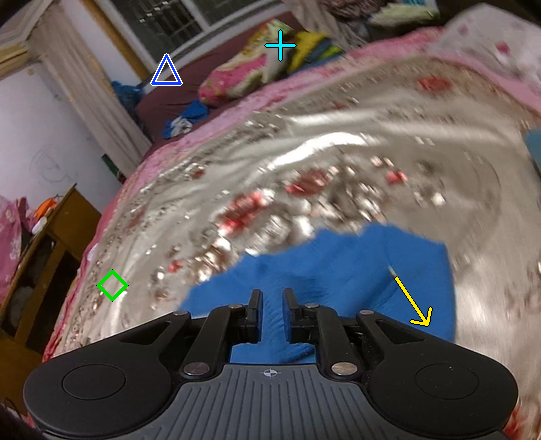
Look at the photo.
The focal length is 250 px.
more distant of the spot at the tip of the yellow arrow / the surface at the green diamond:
The surface at the green diamond.
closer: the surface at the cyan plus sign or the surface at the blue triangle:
The surface at the cyan plus sign.
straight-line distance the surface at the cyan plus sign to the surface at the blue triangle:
1100 millimetres.
